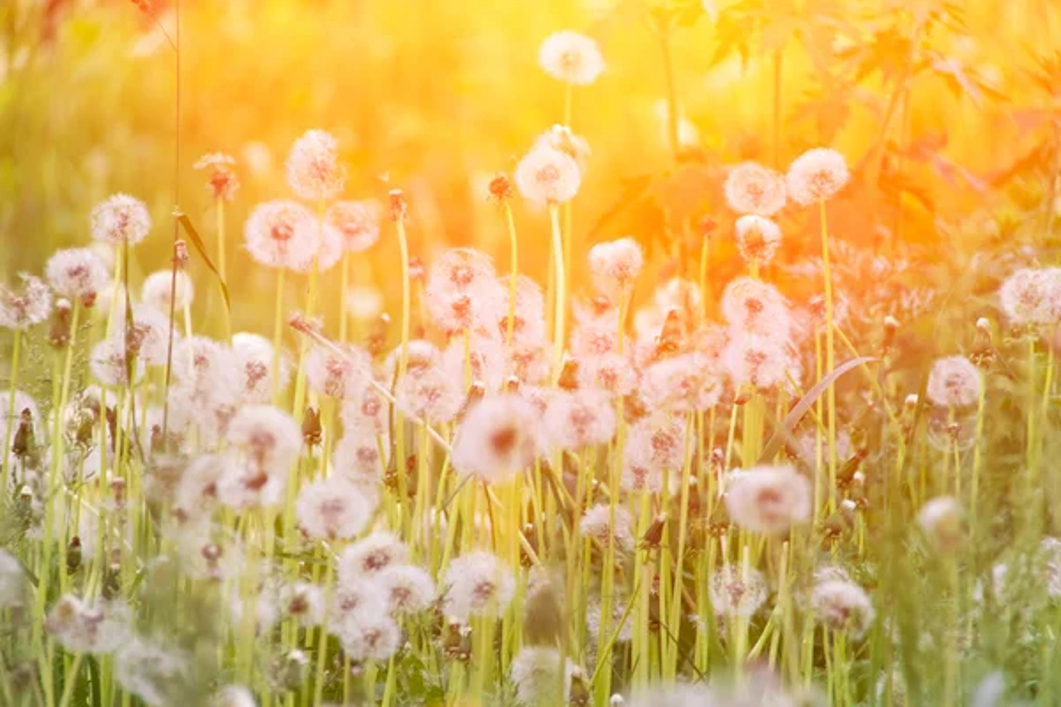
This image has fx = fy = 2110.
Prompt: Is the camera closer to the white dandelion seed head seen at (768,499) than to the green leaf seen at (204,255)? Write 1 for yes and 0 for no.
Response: 1

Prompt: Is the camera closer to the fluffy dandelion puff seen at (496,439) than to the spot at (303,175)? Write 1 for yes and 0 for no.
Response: 1

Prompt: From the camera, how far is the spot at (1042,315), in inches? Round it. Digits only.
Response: 51

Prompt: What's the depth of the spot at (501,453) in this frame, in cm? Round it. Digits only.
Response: 107

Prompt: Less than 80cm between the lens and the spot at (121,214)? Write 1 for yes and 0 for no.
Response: 0

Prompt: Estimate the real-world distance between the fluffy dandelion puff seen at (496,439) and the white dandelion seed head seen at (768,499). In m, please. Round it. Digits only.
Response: 0.14

